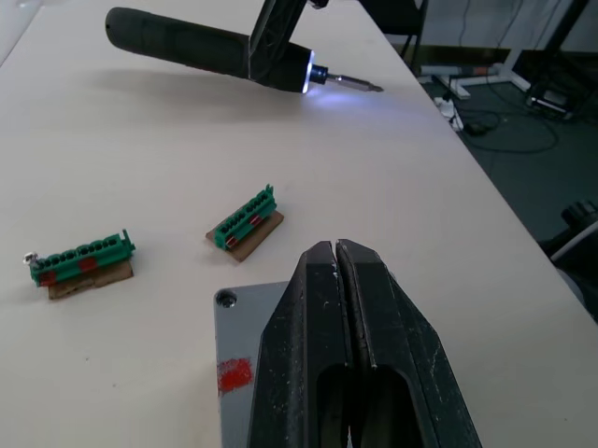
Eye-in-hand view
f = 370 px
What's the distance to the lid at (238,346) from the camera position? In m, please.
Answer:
approx. 0.118 m
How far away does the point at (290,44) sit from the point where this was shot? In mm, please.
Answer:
approx. 271 mm
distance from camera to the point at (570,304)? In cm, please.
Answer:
approx. 19.8 cm
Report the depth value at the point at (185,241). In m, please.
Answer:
approx. 0.210 m
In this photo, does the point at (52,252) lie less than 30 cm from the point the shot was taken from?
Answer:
yes
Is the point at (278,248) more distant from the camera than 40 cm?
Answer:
no
